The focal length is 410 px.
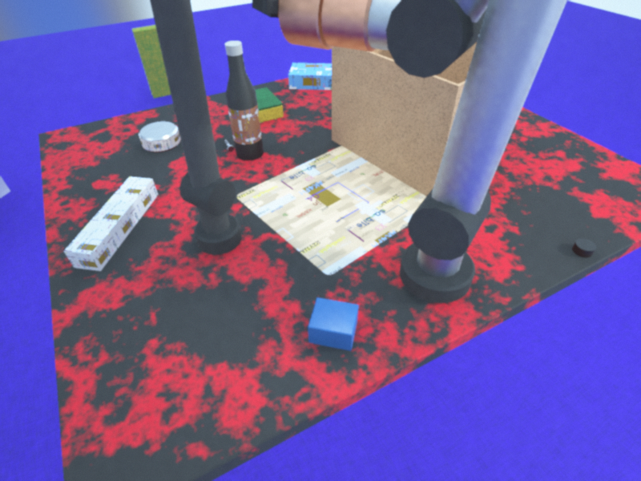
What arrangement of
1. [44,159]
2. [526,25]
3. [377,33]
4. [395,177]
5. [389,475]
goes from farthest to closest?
1. [389,475]
2. [44,159]
3. [395,177]
4. [377,33]
5. [526,25]

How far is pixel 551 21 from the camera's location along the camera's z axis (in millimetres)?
360

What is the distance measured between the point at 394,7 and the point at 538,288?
0.45 metres

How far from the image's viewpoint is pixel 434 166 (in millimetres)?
741

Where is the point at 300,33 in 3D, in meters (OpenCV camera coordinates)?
(-0.023, -0.244, 0.489)

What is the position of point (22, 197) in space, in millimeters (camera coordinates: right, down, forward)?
(-1524, -219, 2116)

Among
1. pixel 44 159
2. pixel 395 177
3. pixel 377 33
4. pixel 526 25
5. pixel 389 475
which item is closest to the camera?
pixel 526 25

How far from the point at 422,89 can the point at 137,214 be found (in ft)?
1.78

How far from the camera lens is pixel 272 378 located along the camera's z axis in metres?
0.52

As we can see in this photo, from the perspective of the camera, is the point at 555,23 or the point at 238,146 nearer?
the point at 555,23

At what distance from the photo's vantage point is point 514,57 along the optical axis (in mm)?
378

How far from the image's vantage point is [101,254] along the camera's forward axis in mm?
661

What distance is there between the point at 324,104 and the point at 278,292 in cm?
63.7

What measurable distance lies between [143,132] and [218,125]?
0.18m

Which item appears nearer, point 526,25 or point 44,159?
point 526,25

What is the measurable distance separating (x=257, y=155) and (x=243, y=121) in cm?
8.5

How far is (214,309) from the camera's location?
604 mm

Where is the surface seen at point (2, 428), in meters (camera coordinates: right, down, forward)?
(-0.969, 0.572, 1.260)

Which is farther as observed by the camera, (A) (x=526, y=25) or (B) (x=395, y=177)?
(B) (x=395, y=177)

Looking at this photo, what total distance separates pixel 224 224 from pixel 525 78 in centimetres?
46.3

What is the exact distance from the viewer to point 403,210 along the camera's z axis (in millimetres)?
762

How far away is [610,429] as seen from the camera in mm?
1227

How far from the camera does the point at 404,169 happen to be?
0.81 meters
